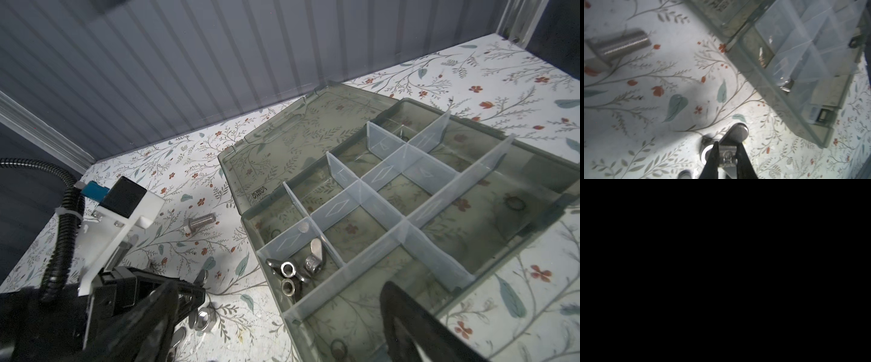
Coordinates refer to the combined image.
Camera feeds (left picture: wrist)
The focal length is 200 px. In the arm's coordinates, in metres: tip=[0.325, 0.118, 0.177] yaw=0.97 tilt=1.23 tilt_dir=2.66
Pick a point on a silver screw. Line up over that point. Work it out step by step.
Silver screw: at (199, 222)
Going straight down, the gripper lands at: (330, 337)
Offset right in the picture: about -0.191 m
Offset up in the picture: about 0.155 m
Picture right, in the arm's axes = (cos(yaw), sin(yaw)) = (cos(0.97), sin(0.97)) = (0.565, 0.825)
Picture up, in the arm's axes = (-sin(yaw), cos(yaw)) = (-0.825, 0.565)
Move = offset right * picture right + offset up * picture up = -0.191 * (0.565, 0.825) + 0.155 * (-0.825, 0.565) = (-0.236, -0.070) m
Goal = tip + move = (0.325, 0.118) + (-0.236, -0.070) = (0.089, 0.048) m
Length of the move = sqrt((-0.236)^2 + (-0.070)^2) = 0.246 m
Lined up before the move (within 0.02 m)? 0.246 >= 0.02, so no
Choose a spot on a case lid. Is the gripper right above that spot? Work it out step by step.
Case lid: at (298, 138)
Going straight down, the gripper lands at: (330, 337)
Offset right in the picture: about -0.008 m
Offset up in the picture: about 0.302 m
Picture right, in the arm's axes = (cos(yaw), sin(yaw)) = (cos(0.97), sin(0.97)) = (0.565, 0.825)
Picture up, in the arm's axes = (-sin(yaw), cos(yaw)) = (-0.825, 0.565)
Move = offset right * picture right + offset up * picture up = -0.008 * (0.565, 0.825) + 0.302 * (-0.825, 0.565) = (-0.254, 0.164) m
Goal = tip + move = (0.325, 0.118) + (-0.254, 0.164) = (0.071, 0.282) m
Length of the move = sqrt((-0.254)^2 + 0.164^2) = 0.302 m
Lined up (within 0.02 m)? 0.302 >= 0.02, so no
